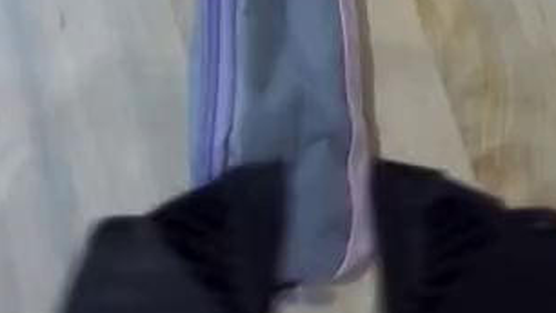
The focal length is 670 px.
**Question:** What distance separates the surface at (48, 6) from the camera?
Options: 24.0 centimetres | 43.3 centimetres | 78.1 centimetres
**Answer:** 43.3 centimetres

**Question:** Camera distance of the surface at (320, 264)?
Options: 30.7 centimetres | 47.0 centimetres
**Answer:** 30.7 centimetres

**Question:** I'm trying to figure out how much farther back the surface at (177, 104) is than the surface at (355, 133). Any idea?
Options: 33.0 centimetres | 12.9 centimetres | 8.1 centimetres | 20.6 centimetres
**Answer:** 8.1 centimetres

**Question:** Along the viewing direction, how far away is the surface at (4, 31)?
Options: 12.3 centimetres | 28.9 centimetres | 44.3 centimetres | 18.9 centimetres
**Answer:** 44.3 centimetres

